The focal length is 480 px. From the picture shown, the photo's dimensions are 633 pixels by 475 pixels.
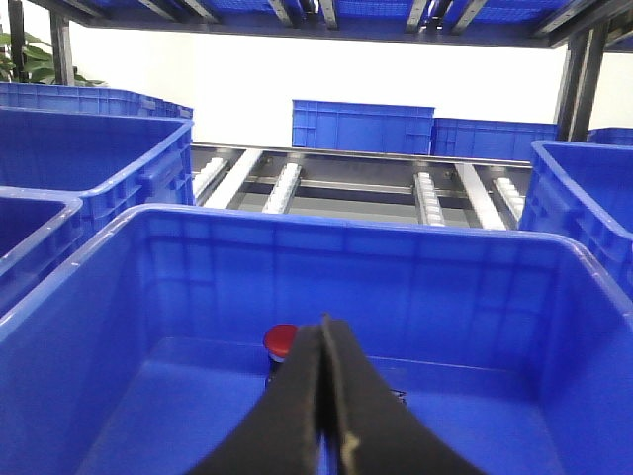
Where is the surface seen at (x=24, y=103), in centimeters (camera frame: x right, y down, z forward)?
(-77.7, -32.5, 128.3)

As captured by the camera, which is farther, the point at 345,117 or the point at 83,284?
the point at 345,117

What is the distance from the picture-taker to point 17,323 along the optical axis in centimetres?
31.5

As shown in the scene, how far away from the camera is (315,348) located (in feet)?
0.32

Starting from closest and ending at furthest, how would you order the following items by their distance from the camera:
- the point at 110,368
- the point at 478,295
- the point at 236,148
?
the point at 110,368, the point at 478,295, the point at 236,148

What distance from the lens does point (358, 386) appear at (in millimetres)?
84

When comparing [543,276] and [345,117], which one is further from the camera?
[345,117]

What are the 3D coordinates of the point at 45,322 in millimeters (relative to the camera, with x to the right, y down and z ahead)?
(-190, 66, 339)

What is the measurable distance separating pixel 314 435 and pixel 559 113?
164.7cm

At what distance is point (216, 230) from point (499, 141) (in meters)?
1.19

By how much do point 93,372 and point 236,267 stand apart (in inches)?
5.97

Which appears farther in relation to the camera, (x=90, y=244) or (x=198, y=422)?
(x=198, y=422)

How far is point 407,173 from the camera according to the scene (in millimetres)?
1017

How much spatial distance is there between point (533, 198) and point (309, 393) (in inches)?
25.29

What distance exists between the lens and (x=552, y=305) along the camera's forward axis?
1.437 ft

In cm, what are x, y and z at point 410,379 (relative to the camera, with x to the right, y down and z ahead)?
(8.9, 15.0, 48.0)

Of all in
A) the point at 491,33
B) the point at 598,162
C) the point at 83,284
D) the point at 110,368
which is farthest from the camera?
the point at 491,33

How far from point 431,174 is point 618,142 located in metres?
0.64

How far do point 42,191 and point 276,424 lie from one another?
49.3cm

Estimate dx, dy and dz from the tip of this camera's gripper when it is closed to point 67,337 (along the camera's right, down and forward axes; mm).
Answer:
(-188, 50, 245)

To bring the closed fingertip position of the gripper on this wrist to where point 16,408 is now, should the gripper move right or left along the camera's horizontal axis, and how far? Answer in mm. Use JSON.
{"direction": "left", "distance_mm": 193}

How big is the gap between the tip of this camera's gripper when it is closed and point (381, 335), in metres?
0.39

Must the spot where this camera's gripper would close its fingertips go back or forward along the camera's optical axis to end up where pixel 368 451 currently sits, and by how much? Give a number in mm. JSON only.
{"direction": "back", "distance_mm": 51}

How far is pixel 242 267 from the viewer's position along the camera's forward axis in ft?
1.56

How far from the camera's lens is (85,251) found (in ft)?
1.29

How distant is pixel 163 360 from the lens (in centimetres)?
49.5

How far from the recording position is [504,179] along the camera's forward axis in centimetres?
96.6
